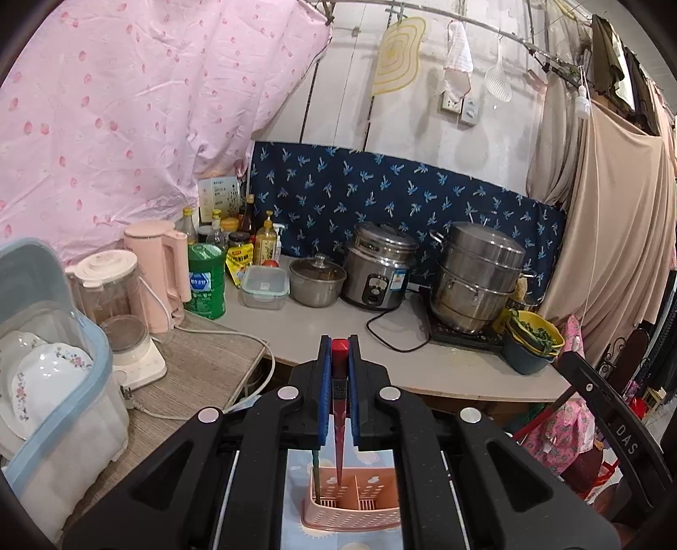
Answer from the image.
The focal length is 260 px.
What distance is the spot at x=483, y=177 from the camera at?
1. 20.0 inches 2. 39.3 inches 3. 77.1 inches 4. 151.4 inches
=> 2.
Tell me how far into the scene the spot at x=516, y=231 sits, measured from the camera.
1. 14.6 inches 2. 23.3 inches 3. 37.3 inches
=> 3.
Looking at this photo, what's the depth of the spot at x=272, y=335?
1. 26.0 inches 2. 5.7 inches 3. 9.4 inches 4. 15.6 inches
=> 1.
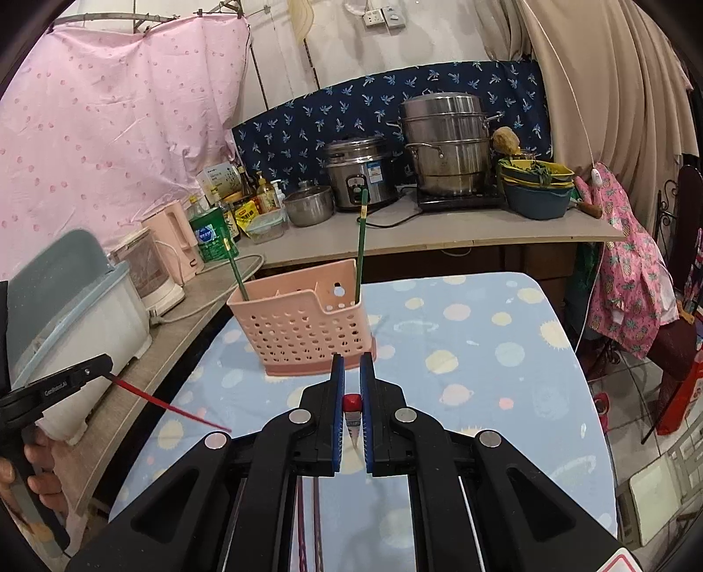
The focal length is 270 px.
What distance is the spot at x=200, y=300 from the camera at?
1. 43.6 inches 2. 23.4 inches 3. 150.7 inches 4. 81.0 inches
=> 2.
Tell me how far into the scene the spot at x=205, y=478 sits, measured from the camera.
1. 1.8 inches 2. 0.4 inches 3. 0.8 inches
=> 1.
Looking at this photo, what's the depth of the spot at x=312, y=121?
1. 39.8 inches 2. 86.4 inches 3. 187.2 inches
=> 1.
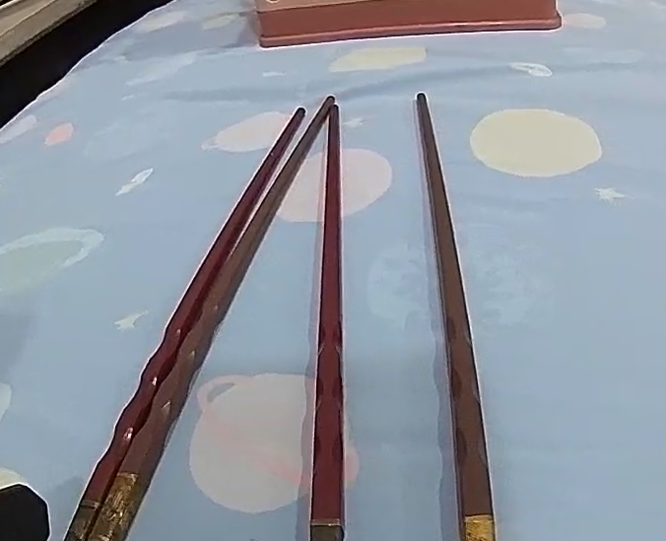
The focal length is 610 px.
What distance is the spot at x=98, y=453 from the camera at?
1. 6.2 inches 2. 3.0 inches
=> 1.
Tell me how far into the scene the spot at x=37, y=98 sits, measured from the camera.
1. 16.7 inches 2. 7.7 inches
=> 1.
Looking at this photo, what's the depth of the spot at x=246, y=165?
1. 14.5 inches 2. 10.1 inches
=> 2.
